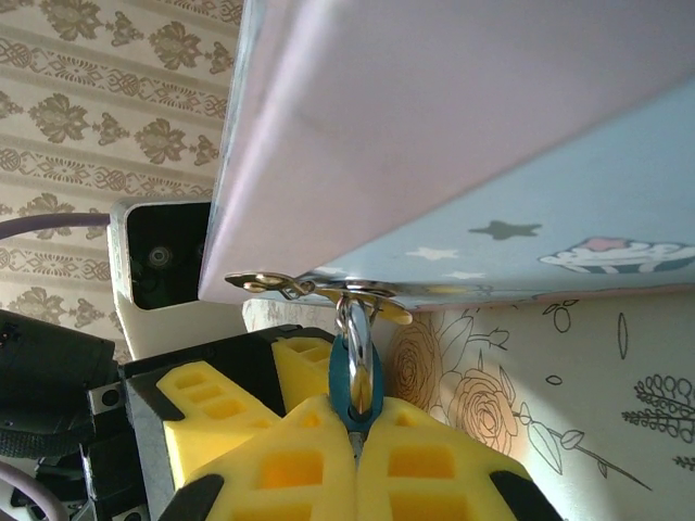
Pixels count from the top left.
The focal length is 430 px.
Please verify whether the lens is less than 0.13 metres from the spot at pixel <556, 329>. Yes
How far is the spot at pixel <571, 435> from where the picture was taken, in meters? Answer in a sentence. The spot at pixel <571, 435> has a depth from the camera of 0.087 metres.
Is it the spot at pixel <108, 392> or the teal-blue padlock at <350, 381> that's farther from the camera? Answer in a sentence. Between the spot at pixel <108, 392> and the teal-blue padlock at <350, 381>, the more distant from the lens is the spot at pixel <108, 392>.
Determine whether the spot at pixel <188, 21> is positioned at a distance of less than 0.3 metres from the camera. No
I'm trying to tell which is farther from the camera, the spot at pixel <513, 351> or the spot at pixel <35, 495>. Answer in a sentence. Of the spot at pixel <513, 351> and the spot at pixel <35, 495>, the one farther from the camera is the spot at pixel <35, 495>.
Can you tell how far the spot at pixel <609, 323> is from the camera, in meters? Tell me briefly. The depth of the spot at pixel <609, 323> is 0.083 metres.
